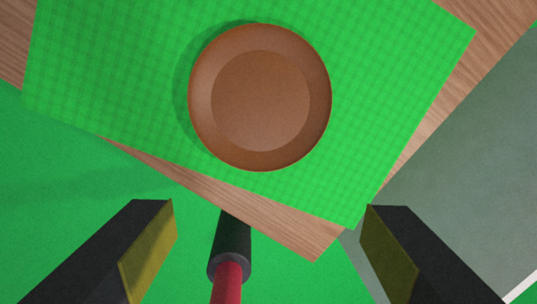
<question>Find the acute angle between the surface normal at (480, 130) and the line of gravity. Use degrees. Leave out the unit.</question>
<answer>90</answer>
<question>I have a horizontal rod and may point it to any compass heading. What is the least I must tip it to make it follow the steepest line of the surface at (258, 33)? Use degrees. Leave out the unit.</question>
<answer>35</answer>
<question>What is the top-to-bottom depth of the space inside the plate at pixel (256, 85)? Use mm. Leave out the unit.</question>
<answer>22</answer>
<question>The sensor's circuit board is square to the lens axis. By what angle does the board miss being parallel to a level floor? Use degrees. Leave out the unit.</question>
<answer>16</answer>
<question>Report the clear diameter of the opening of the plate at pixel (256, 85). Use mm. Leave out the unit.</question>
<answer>226</answer>
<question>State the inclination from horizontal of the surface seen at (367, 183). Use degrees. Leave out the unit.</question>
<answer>0</answer>
